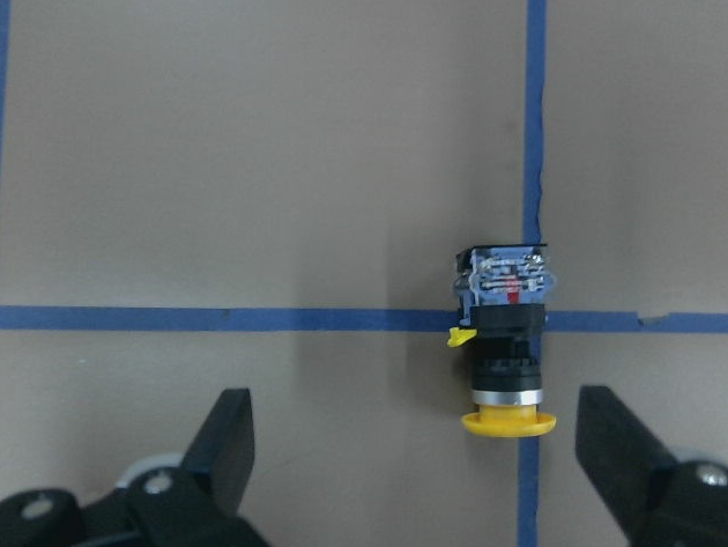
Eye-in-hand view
What's the z-distance of the spot at 101,238 from the camera?
A. 15.3 centimeters
B. 6.6 centimeters
C. 23.3 centimeters
D. 10.1 centimeters
Answer: C. 23.3 centimeters
Estimate the true distance between the spot at 658,208 and the spot at 46,339.
A. 28.6 centimeters
B. 13.4 centimeters
C. 61.2 centimeters
Answer: A. 28.6 centimeters
How far back from the lens is the spot at 665,26?
A. 8.1 centimeters
B. 26.7 centimeters
C. 14.7 centimeters
D. 48.5 centimeters
Answer: B. 26.7 centimeters
What distance separates the spot at 638,215 from the camera?
A. 12.7 centimeters
B. 26.1 centimeters
Answer: B. 26.1 centimeters
How far off is the spot at 658,208 from whoever took this picture?
A. 47.5 centimeters
B. 14.5 centimeters
C. 26.3 centimeters
D. 8.0 centimeters
Answer: C. 26.3 centimeters
Tell me how far into the scene the spot at 351,355 sits, measured from the camera.
A. 38.7 centimeters
B. 24.3 centimeters
C. 9.6 centimeters
D. 15.3 centimeters
Answer: B. 24.3 centimeters
What is the distance between the camera and the spot at 46,339?
A. 6.5 centimeters
B. 43.0 centimeters
C. 22.9 centimeters
D. 12.2 centimeters
Answer: C. 22.9 centimeters
